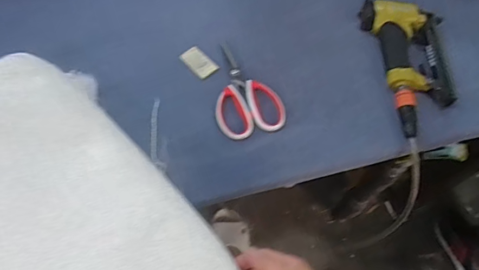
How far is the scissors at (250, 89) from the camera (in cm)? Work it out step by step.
Edges: (221, 49), (286, 112)
True size parallel to the image plane ≈ 14.5 cm
Size in pixels = √((286 - 221)² + (112 - 49)²) = 91 px
Focal length ≈ 400 px
Distance = focal length · true size / size in pixels = 400 · 14.5 / 91 = 63.7 cm
